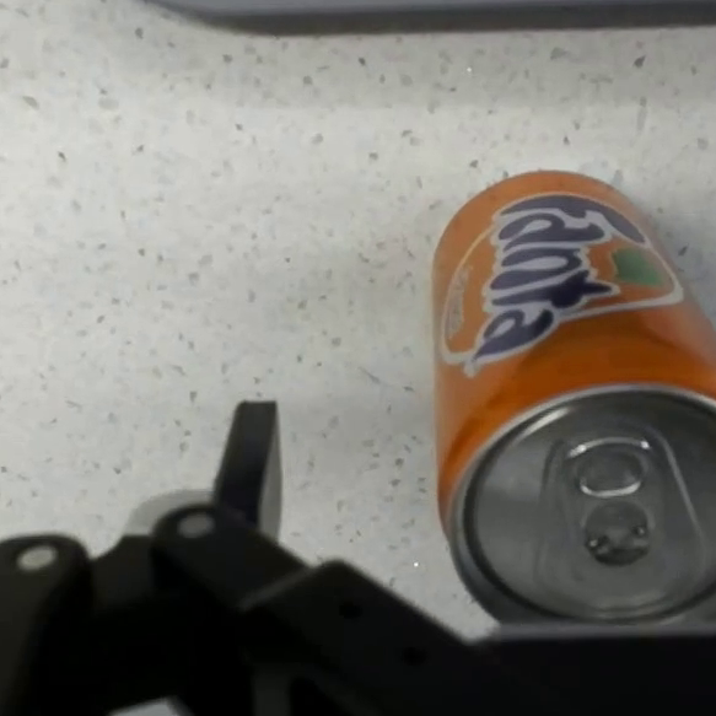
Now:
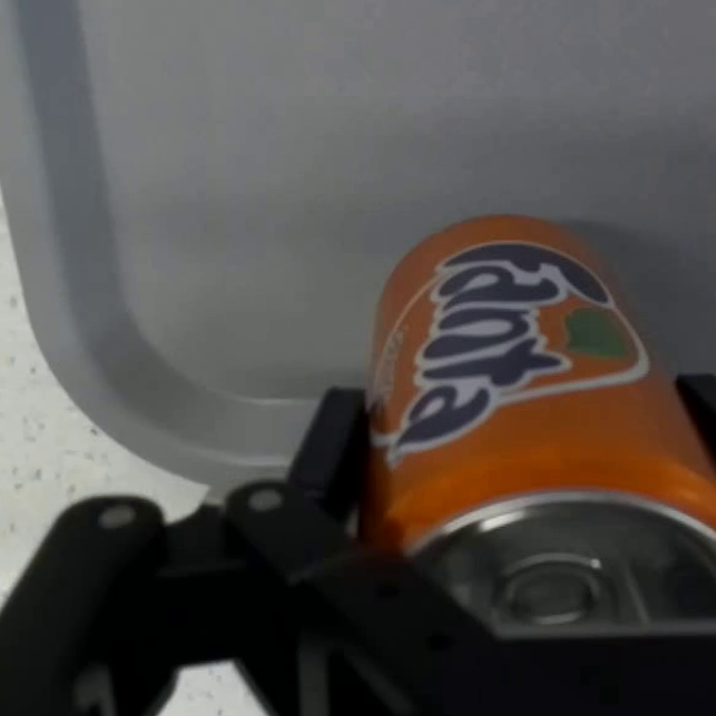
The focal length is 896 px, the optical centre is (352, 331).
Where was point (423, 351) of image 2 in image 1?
moved
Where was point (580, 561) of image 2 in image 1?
moved
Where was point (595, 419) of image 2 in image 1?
moved
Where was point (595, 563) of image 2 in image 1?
moved
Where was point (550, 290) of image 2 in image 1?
moved
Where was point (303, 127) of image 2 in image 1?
out of view
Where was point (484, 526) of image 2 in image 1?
moved
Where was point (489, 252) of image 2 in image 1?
moved
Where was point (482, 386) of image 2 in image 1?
moved
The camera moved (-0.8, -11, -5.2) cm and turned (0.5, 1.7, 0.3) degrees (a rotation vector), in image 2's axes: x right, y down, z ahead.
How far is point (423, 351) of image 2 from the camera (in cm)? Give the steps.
In image 1: it moved, so can't triangulate
Depth ≈ 15.9 cm
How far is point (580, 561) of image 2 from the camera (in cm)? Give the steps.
In image 1: it moved, so can't triangulate
Depth ≈ 12.3 cm
